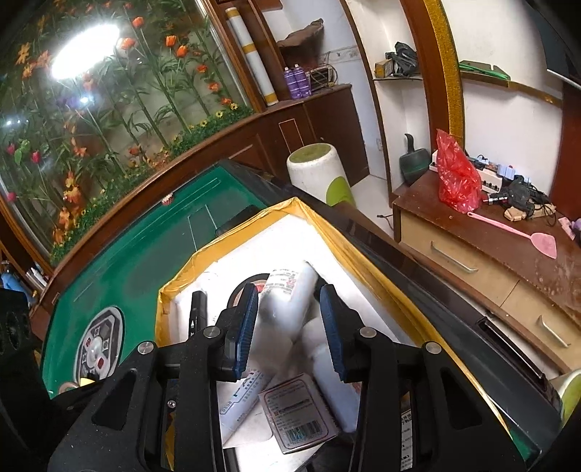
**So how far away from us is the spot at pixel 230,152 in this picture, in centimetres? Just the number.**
118.7

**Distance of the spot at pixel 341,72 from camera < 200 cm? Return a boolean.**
true

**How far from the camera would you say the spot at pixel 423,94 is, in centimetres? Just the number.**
75.4

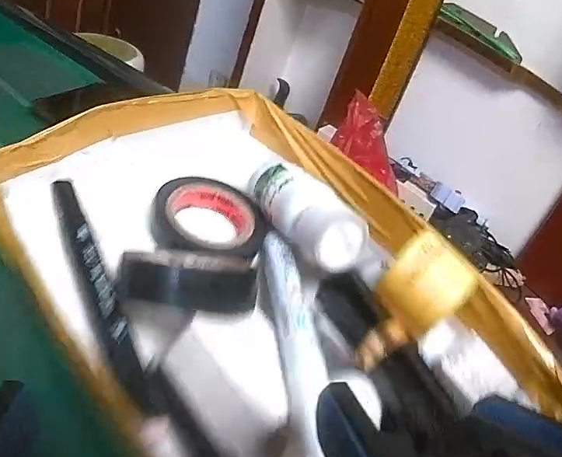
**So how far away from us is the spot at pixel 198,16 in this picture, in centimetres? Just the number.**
154.8

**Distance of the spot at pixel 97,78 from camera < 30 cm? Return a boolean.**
false

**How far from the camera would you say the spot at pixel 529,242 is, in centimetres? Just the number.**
114.8

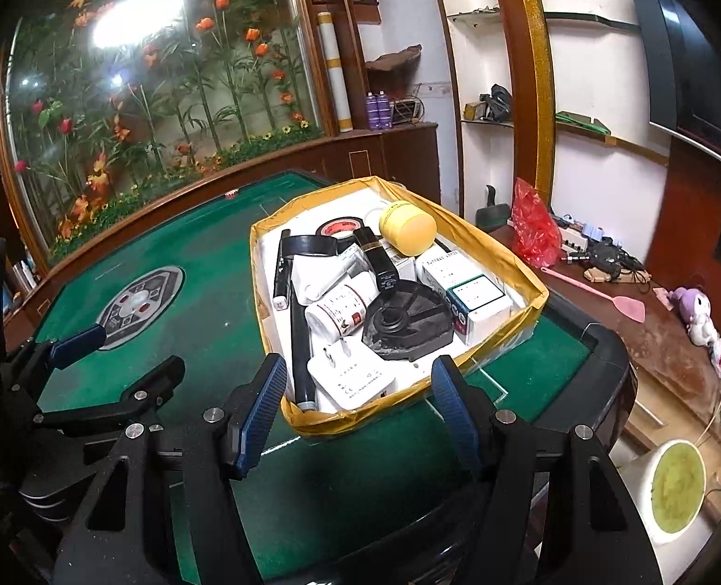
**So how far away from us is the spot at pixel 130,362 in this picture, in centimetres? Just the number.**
23.8

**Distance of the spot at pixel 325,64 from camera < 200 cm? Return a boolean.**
true

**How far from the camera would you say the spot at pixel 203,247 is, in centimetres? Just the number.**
43.8

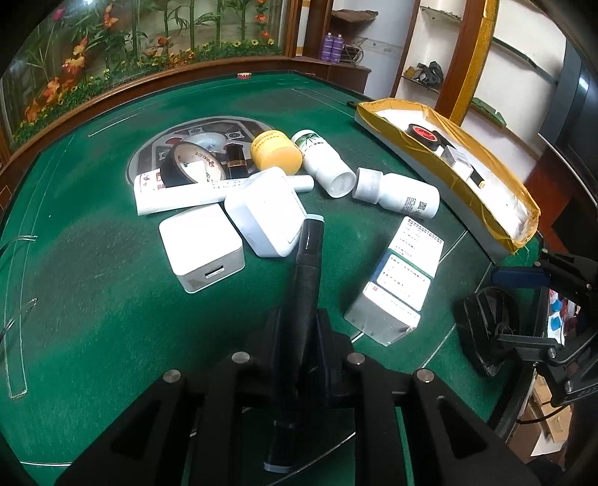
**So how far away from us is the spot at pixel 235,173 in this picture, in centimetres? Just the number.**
17.9

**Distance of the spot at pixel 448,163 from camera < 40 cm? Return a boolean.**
true

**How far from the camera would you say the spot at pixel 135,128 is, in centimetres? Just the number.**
27.0

